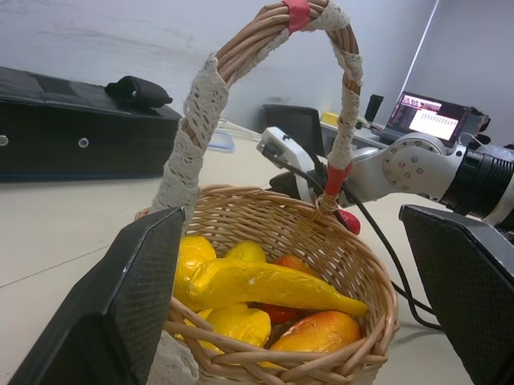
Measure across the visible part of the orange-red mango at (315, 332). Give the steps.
Physical size: about 5.3 cm
Edge pixels: (284, 332), (360, 332)
Size in the image = 360 - 284 = 76 px
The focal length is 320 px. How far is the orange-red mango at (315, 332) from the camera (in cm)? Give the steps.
Distance from the camera = focal length * physical size / size in the image = 320 * 5.3 / 76 = 22.3 cm
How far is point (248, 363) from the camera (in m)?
0.13
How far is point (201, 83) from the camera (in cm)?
13.4
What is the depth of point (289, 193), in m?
0.34
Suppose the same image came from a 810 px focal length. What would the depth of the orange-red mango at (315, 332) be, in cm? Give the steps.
Distance from the camera = focal length * physical size / size in the image = 810 * 5.3 / 76 = 56.5 cm
